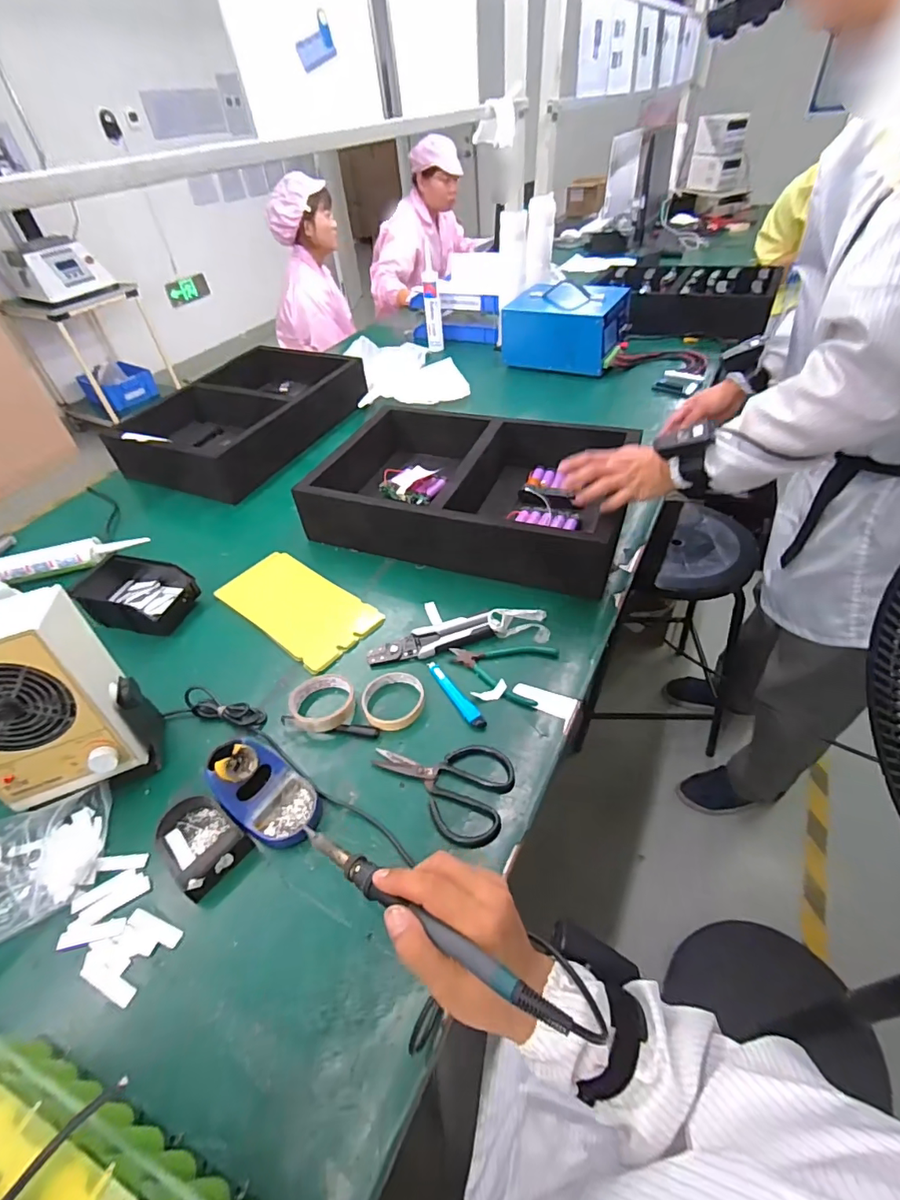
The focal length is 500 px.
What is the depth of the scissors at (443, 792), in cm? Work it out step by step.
Opposite edges: (374, 767), (513, 767)
Physical span across the line of sight ≈ 16.4 cm
Span in the image = 513 - 374 = 139 px
Distance = focal length × physical span / span in the image = 500 × 16.4 / 139 = 59.0 cm
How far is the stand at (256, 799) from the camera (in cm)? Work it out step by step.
Opposite edges: (214, 750), (306, 837)
Physical span across the line of sight ≈ 14.5 cm
Span in the image = √((306 - 214)² + (837 - 750)²) = 127 px
Distance = focal length × physical span / span in the image = 500 × 14.5 / 127 = 57.1 cm
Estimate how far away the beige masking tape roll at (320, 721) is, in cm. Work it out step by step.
Opposite edges: (288, 703), (355, 703)
Physical span across the line of sight ≈ 9.1 cm
Span in the image = 355 - 288 = 67 px
Distance = focal length × physical span / span in the image = 500 × 9.1 / 67 = 67.9 cm
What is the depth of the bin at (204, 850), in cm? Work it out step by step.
Opposite edges: (166, 812), (226, 874)
Physical span across the line of sight ≈ 9.7 cm
Span in the image = √((226 - 166)² + (874 - 812)²) = 86 px
Distance = focal length × physical span / span in the image = 500 × 9.7 / 86 = 56.4 cm
